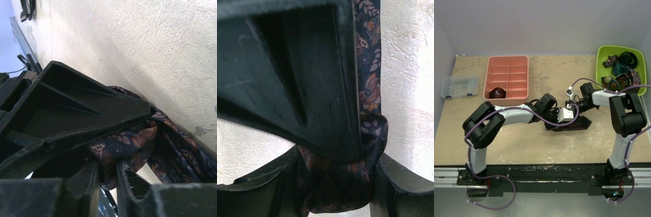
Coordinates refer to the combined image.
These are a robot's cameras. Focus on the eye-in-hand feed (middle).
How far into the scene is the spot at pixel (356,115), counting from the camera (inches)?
3.0 inches
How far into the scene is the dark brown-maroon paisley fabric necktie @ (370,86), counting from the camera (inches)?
4.0 inches
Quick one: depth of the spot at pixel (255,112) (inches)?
3.1 inches
